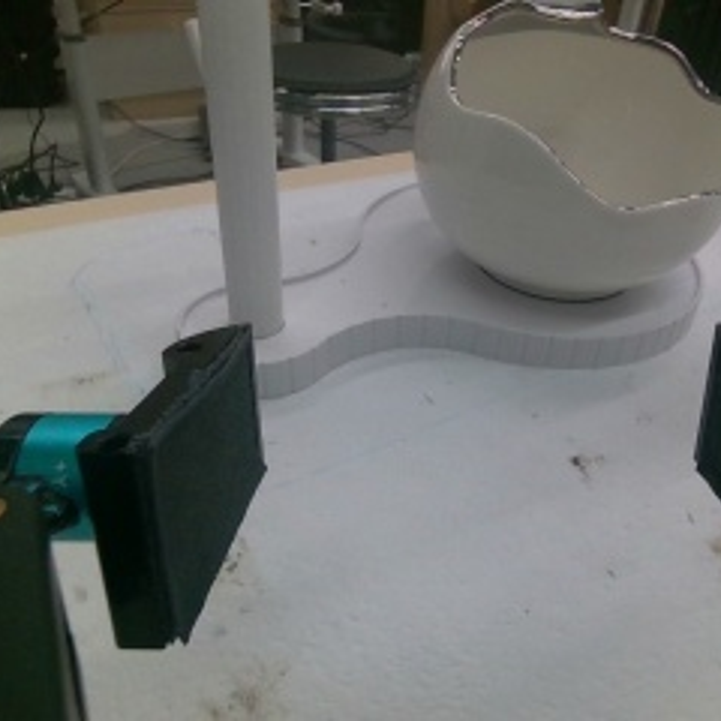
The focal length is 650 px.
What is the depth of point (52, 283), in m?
0.285
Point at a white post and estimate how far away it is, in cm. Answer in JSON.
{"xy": [235, 37], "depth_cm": 18.4}
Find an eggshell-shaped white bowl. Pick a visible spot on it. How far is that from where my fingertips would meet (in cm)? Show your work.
Where the fingertips would meet: at (479, 403), depth ≈ 11.4 cm
Eggshell-shaped white bowl: at (581, 145), depth ≈ 32.4 cm
Forward = object depth − fingertip depth = 32.4 − 11.4 = 21.0 cm
Right of the fingertips ≈ 6.9 cm
Down from the fingertips ≈ -11.5 cm
Total distance = √(forward² + right² + down²) = √(21.0² + 6.9² + (-11.5)²) = 24.9 cm
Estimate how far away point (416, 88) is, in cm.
114.0
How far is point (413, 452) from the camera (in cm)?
22.3
